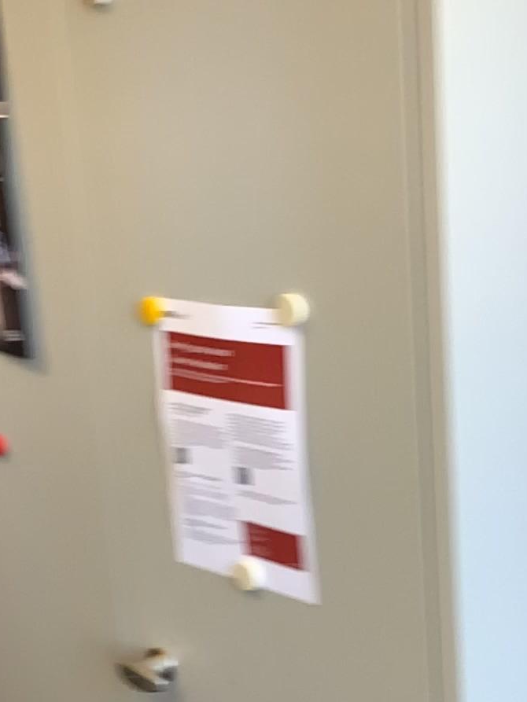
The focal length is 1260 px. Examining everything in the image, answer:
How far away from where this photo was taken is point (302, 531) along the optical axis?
3.91 ft

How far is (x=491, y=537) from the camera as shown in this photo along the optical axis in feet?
3.65

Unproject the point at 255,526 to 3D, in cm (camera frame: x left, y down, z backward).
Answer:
(1, 17, -123)

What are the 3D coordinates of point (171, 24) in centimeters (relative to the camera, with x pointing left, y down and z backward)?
(9, -31, -122)

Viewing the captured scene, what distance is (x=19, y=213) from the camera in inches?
59.5

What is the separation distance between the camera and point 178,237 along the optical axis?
1268 millimetres

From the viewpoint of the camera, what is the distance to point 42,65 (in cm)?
142

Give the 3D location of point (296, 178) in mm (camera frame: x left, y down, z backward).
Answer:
(-29, -156, -1140)

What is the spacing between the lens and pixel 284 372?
117 cm

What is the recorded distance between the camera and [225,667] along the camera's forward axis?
1.39m

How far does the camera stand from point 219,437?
128 centimetres

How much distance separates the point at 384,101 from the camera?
1064 millimetres
